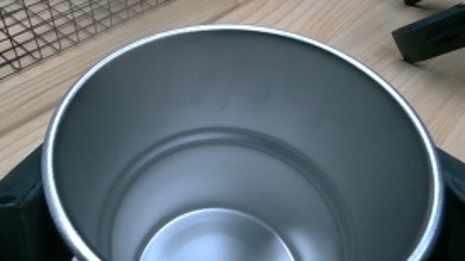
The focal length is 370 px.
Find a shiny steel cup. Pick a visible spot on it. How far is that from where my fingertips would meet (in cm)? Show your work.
Where the fingertips would meet: pixel (226, 155), depth ≈ 11.4 cm
Shiny steel cup: pixel (243, 182), depth ≈ 12.9 cm
Forward = object depth - fingertip depth = 12.9 - 11.4 = 1.5 cm
Right of the fingertips ≈ 0.7 cm
Down from the fingertips ≈ 1.1 cm
Distance = sqrt(forward^2 + right^2 + down^2) = sqrt(1.5^2 + 0.7^2 + 1.1^2) = 2.0 cm
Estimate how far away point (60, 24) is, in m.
0.25
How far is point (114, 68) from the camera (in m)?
0.08
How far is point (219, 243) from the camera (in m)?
0.14
